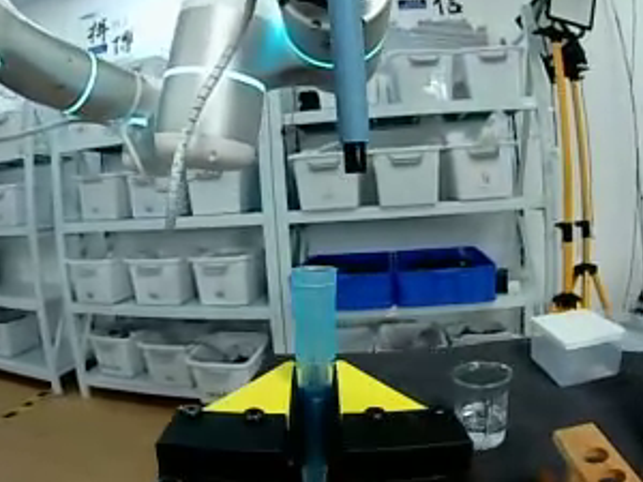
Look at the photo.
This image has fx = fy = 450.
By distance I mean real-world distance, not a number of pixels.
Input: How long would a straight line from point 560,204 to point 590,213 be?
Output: I get 0.29 metres.
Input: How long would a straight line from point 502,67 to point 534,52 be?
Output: I get 0.18 metres.
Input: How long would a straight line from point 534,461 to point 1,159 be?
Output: I get 2.84 metres.
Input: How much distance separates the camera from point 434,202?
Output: Estimated at 1.77 metres.
